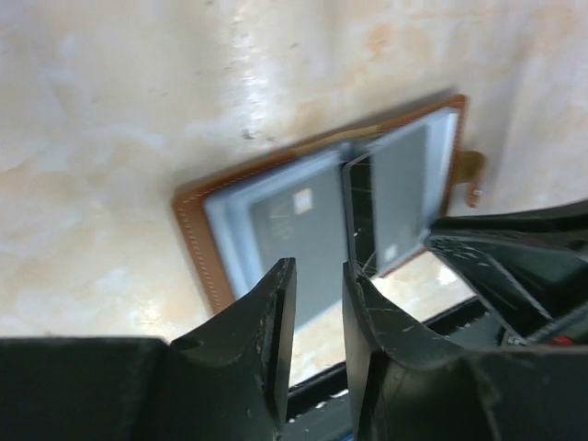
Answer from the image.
Prompt: Which of these is closer to the viewer: pixel x=107, y=182 or pixel x=545, y=266?
Response: pixel x=107, y=182

Prompt: Work out whether pixel x=192, y=346 or pixel x=410, y=170 is the more distant one.
Response: pixel x=410, y=170

Prompt: What's the camera's distance to pixel x=184, y=29 in cm?
Response: 13.8cm

